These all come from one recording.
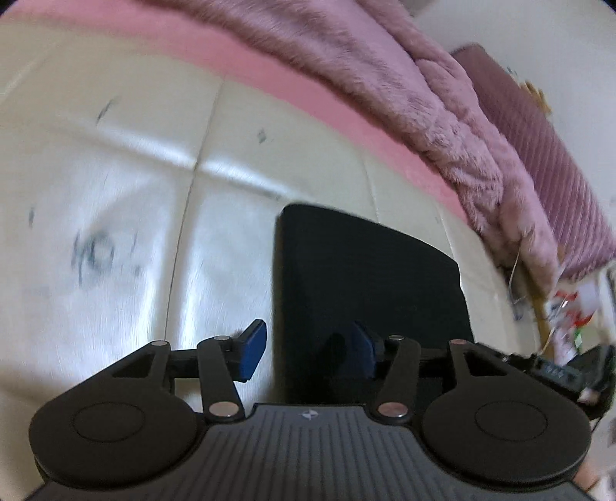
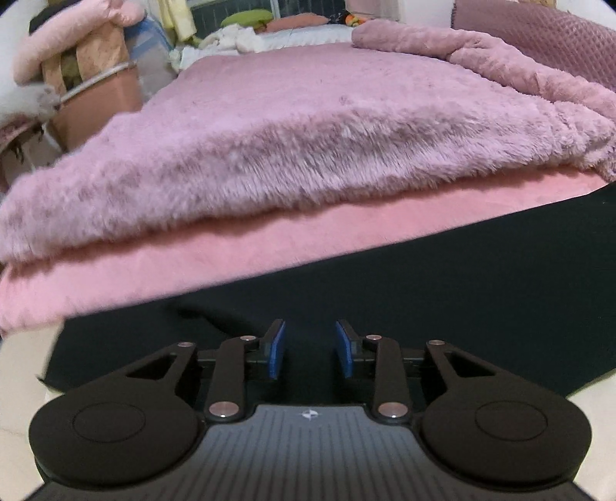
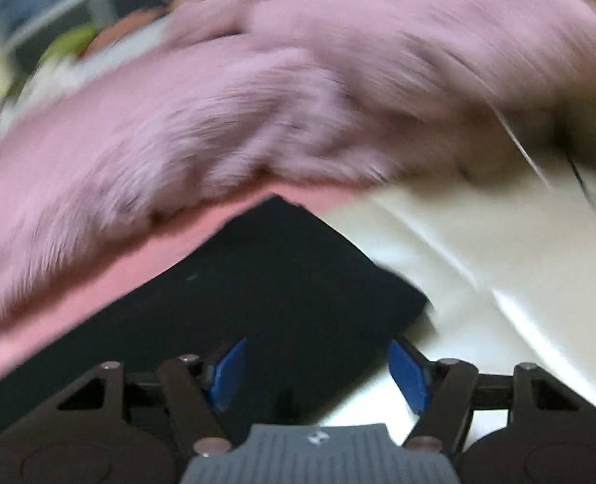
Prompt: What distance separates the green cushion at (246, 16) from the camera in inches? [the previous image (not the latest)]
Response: 62.7

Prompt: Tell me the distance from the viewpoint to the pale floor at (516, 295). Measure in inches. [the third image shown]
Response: 8.1

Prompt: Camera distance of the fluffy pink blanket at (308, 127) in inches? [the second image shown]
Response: 10.7

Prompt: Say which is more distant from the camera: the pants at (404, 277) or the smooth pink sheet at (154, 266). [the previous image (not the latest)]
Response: smooth pink sheet

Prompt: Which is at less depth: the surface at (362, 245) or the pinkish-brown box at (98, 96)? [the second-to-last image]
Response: surface at (362, 245)

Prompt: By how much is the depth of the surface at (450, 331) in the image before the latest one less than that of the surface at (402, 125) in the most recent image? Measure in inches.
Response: 3.4

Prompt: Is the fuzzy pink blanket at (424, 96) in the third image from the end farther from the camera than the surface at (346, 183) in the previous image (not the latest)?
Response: yes

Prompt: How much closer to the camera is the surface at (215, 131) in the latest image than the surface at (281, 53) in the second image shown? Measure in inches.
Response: 35.9

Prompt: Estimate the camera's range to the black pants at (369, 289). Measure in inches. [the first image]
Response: 8.4

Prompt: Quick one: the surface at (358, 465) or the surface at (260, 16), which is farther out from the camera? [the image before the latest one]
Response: surface at (260, 16)

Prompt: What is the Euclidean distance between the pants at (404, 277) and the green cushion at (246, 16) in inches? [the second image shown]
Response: 93.7

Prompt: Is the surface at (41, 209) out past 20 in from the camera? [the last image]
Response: no

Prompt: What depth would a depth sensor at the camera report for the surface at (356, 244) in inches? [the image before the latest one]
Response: 11.2

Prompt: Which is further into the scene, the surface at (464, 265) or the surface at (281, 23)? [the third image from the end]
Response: surface at (464, 265)

